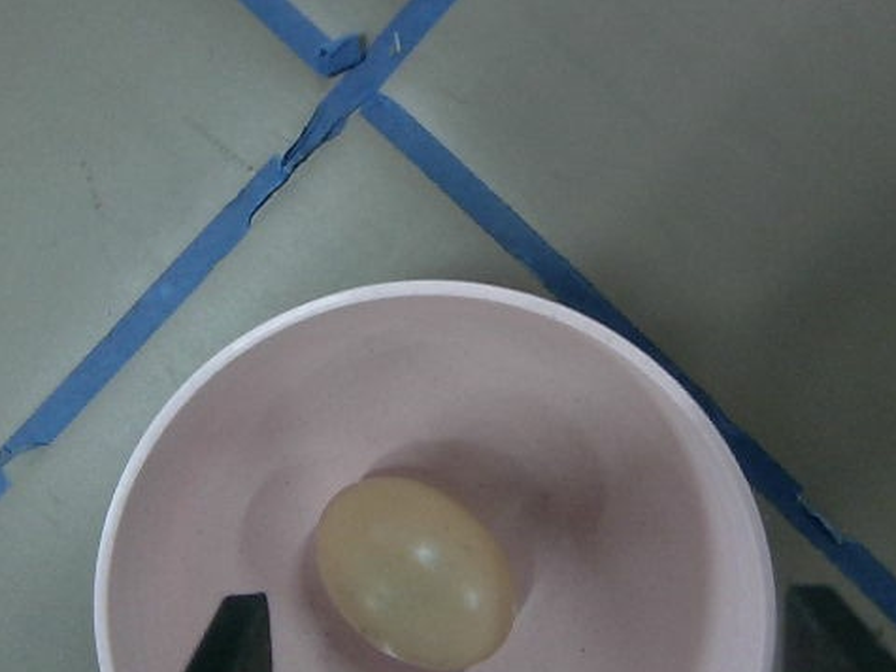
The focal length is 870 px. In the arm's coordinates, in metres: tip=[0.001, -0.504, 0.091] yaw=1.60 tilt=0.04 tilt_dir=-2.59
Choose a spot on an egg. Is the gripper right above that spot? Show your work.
Egg: pixel (414, 572)
Spot straight below the gripper: (504, 483)
Offset right in the picture ≈ -0.023 m
Offset up in the picture ≈ -0.012 m
Picture right, in the arm's axes = (cos(yaw), sin(yaw)) = (cos(1.60), sin(1.60)) = (-0.029, 1.000)
Picture up, in the arm's axes = (-sin(yaw), cos(yaw)) = (-1.000, -0.029)
Move = offset right × picture right + offset up × picture up = -0.023 × (-0.029, 1.000) + (-0.012) × (-1.000, -0.029) = (0.013, -0.023) m
Target = tip + move = (0.001, -0.504) + (0.013, -0.023) = (0.014, -0.527) m
Distance to move = √(0.013² + (-0.023)²) = 0.026 m
Lined up (within 0.02 m)? 0.026 ≥ 0.02, so no
